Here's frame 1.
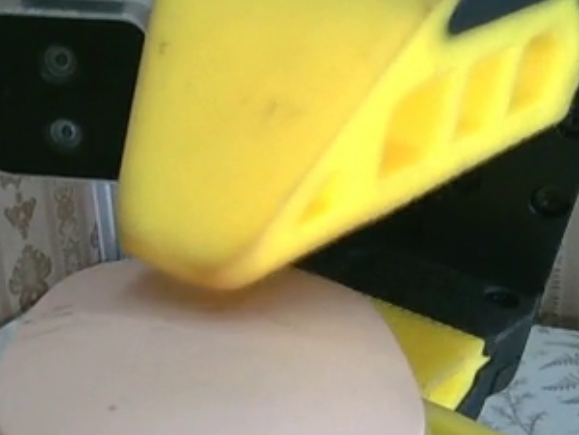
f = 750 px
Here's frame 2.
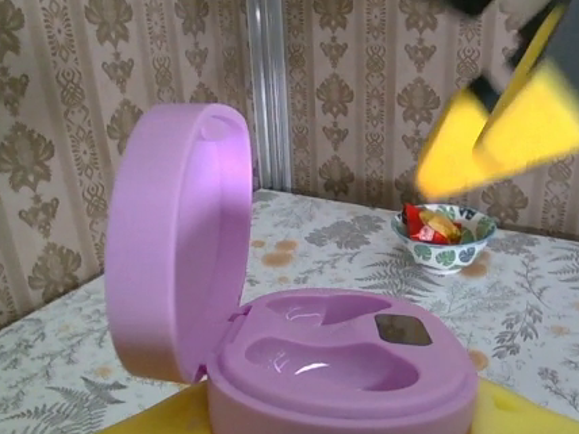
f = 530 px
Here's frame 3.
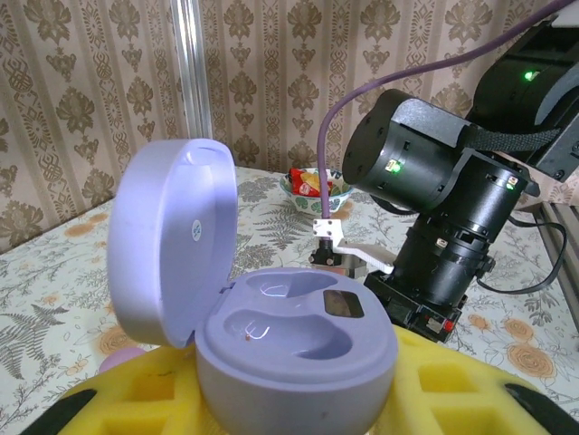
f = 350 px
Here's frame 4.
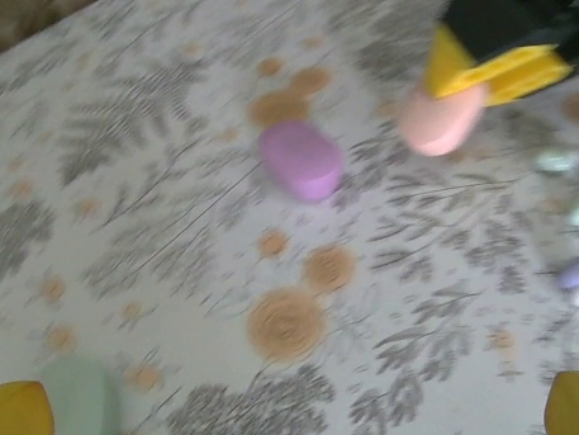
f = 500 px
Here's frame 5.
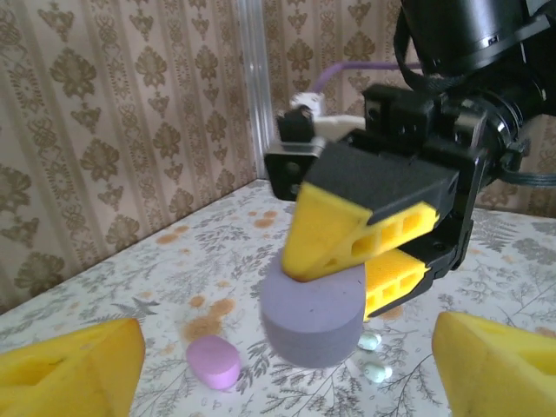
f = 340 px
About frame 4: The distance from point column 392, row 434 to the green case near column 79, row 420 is 144mm.
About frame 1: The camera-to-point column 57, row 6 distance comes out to 152mm.
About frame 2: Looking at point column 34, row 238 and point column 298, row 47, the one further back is point column 298, row 47.
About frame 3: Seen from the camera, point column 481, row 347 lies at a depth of 347mm.
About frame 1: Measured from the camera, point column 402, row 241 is 153mm away.
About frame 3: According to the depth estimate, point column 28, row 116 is 502mm from the camera.
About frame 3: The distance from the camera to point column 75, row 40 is 545mm.
